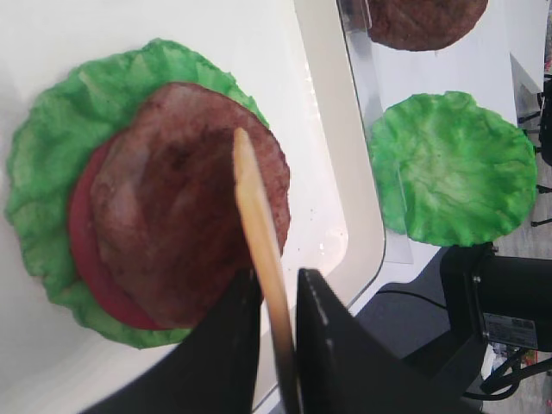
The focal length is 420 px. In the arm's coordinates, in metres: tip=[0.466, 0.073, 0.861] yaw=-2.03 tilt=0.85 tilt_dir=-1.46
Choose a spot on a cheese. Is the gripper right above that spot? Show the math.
Cheese: pixel (260, 250)
Going straight down, the gripper lands at: (200, 271)
Offset right in the image ≈ -0.015 m (as if seen from straight overhead; perspective puts the point's pixel right of the landing spot)
Offset up in the image ≈ 0.012 m
Image right, in the arm's axes = (cos(yaw), sin(yaw)) = (cos(-2.03), sin(-2.03)) = (-0.443, -0.896)
Image up, in the arm's axes = (-sin(yaw), cos(yaw)) = (0.896, -0.443)
Move = offset right * image right + offset up * image up = -0.015 * (-0.443, -0.896) + 0.012 * (0.896, -0.443) = (0.017, 0.008) m
New position = tip + move = (0.466, 0.073) + (0.017, 0.008) = (0.483, 0.081) m
Distance to move = sqrt(0.017^2 + 0.008^2) = 0.019 m
Lined up (within 0.02 m)? 0.019 < 0.02, so yes
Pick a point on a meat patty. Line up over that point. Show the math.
Meat patty: pixel (185, 234)
Going straight down, the gripper lands at: (200, 271)
Offset right in the image ≈ -0.007 m
Offset up in the image ≈ 0.013 m
Image right, in the arm's axes = (cos(yaw), sin(yaw)) = (cos(-2.03), sin(-2.03)) = (-0.443, -0.896)
Image up, in the arm's axes = (-sin(yaw), cos(yaw)) = (0.896, -0.443)
Move = offset right * image right + offset up * image up = -0.007 * (-0.443, -0.896) + 0.013 * (0.896, -0.443) = (0.015, 0.001) m
New position = tip + move = (0.466, 0.073) + (0.015, 0.001) = (0.481, 0.074) m
Distance to move = sqrt(0.015^2 + 0.001^2) = 0.015 m
Already lined up (within 0.02 m)? 0.015 < 0.02, so yes
